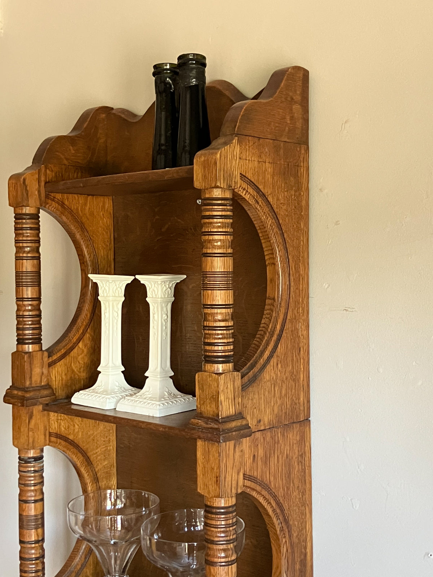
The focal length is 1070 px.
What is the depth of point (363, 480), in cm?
145.5
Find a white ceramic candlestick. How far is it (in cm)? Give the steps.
Location: (159, 354)
Endpoints: (157, 415), (161, 274)
Span in the image = √((161 − 157)² + (415 − 274)²) = 141 px
Physical span ≈ 20.2 cm
Distance from the camera = focal length × physical span / span in the image = 1070 × 20.2 / 141 = 153.3 cm
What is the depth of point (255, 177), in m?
1.392
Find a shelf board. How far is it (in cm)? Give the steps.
Location: (130, 419)
Endpoints: (43, 406), (199, 432)
Span in the image = √((199 − 43)² + (432 − 406)²) = 158 px
Physical span ≈ 21.8 cm
Distance from the camera = focal length × physical span / span in the image = 1070 × 21.8 / 158 = 147.6 cm
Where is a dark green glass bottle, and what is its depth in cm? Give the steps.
Location: (192, 108)
Endpoints: (191, 163), (192, 53)
Span in the image = √((192 − 191)² + (163 − 53)²) = 110 px
Physical span ≈ 15.0 cm
Distance from the camera = focal length × physical span / span in the image = 1070 × 15.0 / 110 = 145.9 cm
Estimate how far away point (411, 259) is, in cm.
139.6
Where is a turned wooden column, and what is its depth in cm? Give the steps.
Location: (217, 280)
Endpoints: (217, 188), (219, 371)
Span in the image = √((219 − 217)² + (371 − 188)²) = 183 px
Physical span ≈ 23.0 cm
Distance from the camera = focal length × physical span / span in the image = 1070 × 23.0 / 183 = 134.5 cm
